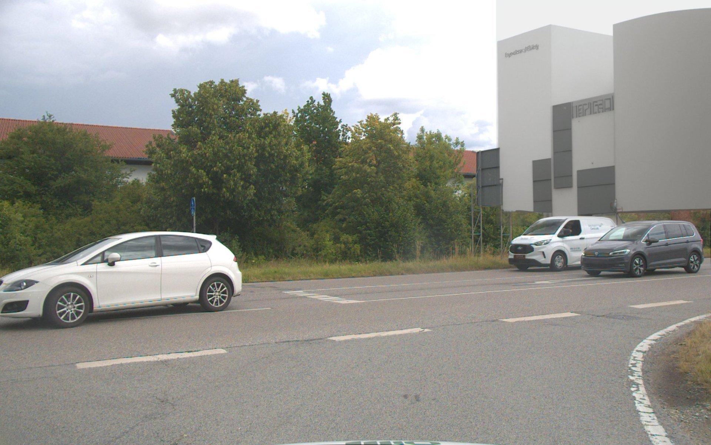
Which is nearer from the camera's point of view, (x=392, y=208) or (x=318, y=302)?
(x=318, y=302)

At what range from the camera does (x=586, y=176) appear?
38418 mm

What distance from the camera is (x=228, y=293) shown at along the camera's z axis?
11208 millimetres

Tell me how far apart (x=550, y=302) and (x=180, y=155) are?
18.3 m

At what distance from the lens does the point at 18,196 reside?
28415 mm

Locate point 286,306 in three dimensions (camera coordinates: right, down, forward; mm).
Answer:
(-1440, 1618, 11582)

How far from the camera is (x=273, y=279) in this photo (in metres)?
19.1

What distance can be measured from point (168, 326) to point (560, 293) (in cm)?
839

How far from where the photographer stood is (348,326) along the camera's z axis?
8.81 metres

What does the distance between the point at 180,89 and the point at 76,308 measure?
1962cm

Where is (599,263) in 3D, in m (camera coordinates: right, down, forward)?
(7.51, 1.35, 18.87)

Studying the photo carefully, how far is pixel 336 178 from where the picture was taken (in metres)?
37.2

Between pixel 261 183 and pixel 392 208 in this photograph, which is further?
pixel 392 208

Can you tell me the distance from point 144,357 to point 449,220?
25333mm

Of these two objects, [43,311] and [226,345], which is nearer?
[226,345]

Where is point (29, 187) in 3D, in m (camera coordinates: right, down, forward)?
(-16.17, -1.45, 29.10)

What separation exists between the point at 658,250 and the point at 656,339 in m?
12.1

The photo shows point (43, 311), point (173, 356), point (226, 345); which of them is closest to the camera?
point (173, 356)

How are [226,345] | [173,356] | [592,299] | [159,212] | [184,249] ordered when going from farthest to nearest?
[159,212], [592,299], [184,249], [226,345], [173,356]

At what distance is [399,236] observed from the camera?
29.7m

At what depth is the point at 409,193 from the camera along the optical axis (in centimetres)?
3426

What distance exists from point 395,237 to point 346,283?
491 inches

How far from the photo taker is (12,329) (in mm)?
9291
